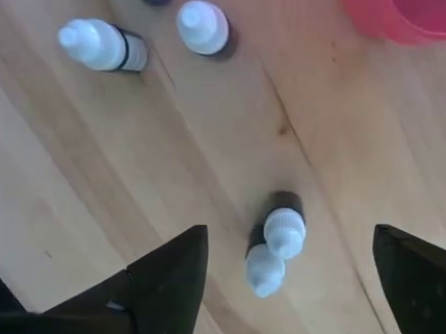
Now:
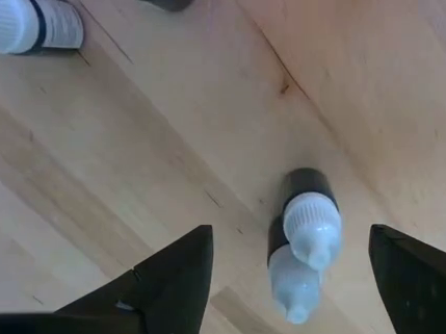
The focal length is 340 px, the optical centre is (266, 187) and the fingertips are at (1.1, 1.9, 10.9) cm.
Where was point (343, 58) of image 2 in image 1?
[329, 118]
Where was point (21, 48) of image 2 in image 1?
[110, 68]
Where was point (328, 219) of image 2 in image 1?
[298, 228]
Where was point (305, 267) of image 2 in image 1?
[274, 259]
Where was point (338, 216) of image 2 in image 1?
[304, 229]
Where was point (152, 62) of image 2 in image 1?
[192, 92]
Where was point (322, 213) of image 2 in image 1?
[295, 223]
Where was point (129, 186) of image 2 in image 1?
[150, 179]
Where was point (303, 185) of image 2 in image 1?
[283, 203]
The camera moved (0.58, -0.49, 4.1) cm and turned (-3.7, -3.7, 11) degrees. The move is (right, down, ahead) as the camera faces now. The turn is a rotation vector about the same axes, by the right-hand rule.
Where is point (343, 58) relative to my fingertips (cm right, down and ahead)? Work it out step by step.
Same point in image 1: (329, 118)
Lens distortion: small
With the camera's turn undone = (329, 118) rotated by (3.7, 3.7, -11) degrees = (336, 81)
Disparity in y = 81 - 58 = 23 px
Pixels from centre = 81 - 187 = -106 px
Depth = (focal length × move down - pixels from centre × move ahead) / disparity = (340 × (-0.49) - (-106) × 4.1) / 23 = (-166.6 - (-434.6)) / 23 = 268 / 23 = 11.7 cm
Right of the camera = (x - centre x) × depth / focal length = (343 - 266) × 11.7 / 340 = 2.6 cm
Down from the camera = (y - centre y) × depth / focal length = (58 - 187) × 11.7 / 340 = -4.4 cm
From the fingertips = (right, down, depth) - fingertips = (2.6, -4.4, 11.7) - (1.1, 1.9, 10.9) = (1.5, -6.3, 0.8) cm
Would the fingertips close on that exact spot? no
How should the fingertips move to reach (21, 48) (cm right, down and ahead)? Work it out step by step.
Same point in image 1: (110, 68)
Lens distortion: small
With the camera's turn undone = (110, 68) rotated by (3.7, 3.7, -11) degrees = (111, 77)
Disparity in x = 111 - 21 = 90 px
Pixels from centre = 111 - 266 = -155 px
Depth = (focal length × move right - pixels from centre × move ahead) / disparity = (340 × 0.58 - (-155) × 4.1) / 90 = (197.2 - (-635.5)) / 90 = 832.7 / 90 = 9.3 cm
Right of the camera = (x - centre x) × depth / focal length = (21 - 266) × 9.3 / 340 = -6.7 cm
Down from the camera = (y - centre y) × depth / focal length = (48 - 187) × 9.3 / 340 = -3.8 cm
From the fingertips = (right, down, depth) - fingertips = (-6.7, -3.8, 9.3) - (1.1, 1.9, 10.9) = (-7.8, -5.7, -1.6) cm
Would the fingertips close on that exact spot? no
